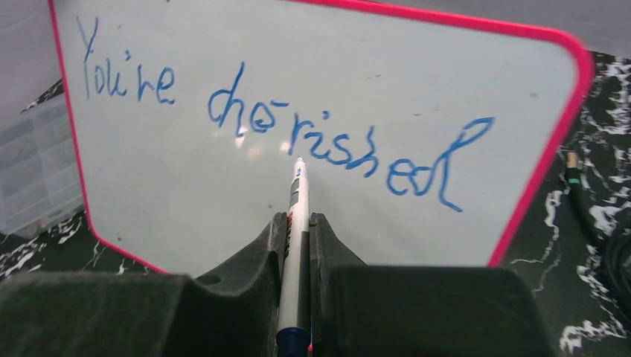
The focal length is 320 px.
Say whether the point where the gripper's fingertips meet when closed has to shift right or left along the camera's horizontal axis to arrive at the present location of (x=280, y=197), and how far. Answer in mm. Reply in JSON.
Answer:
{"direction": "left", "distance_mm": 21}

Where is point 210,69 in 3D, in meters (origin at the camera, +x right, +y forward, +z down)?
(-0.083, 0.254, -0.089)

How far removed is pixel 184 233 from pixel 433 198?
0.814ft

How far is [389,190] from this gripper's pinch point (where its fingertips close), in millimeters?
95

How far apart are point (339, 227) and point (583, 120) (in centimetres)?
41.6

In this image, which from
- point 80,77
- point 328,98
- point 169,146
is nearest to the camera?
point 328,98

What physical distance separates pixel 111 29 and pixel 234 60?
13.9cm

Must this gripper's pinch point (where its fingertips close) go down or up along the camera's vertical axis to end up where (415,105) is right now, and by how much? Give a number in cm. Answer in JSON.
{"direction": "up", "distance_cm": 6.4}

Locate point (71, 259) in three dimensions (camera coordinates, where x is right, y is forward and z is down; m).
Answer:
(-0.318, 0.413, 0.100)

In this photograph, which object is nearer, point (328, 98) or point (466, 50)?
point (466, 50)

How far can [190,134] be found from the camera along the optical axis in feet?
0.93

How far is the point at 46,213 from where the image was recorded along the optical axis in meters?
0.41

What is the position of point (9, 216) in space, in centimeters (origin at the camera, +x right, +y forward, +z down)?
(-39.0, 40.6, 4.3)

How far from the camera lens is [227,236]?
30.7 cm

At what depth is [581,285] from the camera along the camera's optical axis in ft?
1.12

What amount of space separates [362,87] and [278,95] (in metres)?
0.06

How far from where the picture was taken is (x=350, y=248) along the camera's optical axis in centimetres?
25.4

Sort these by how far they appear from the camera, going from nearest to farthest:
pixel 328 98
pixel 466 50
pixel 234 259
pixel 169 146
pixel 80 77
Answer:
pixel 234 259, pixel 466 50, pixel 328 98, pixel 169 146, pixel 80 77

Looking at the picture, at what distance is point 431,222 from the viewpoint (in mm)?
219

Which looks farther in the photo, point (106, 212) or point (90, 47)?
point (106, 212)

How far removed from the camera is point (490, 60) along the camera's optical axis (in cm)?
17.2

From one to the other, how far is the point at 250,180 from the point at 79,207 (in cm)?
31.7

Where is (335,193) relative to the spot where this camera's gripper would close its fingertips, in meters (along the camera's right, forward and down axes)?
(0.022, 0.093, -0.009)

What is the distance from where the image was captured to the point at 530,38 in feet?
0.53

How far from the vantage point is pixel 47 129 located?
47.9 centimetres

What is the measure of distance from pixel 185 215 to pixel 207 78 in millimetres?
139
